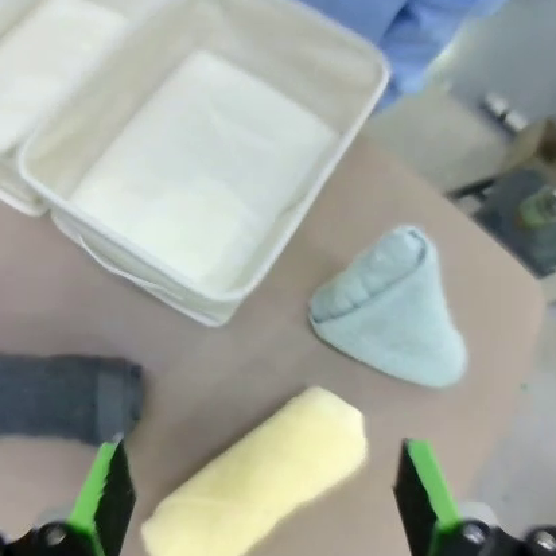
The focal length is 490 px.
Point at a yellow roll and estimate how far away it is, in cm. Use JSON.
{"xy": [256, 485], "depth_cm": 41.3}
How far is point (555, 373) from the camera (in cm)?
154.7
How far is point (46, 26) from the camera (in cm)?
48.5
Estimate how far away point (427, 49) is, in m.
0.562
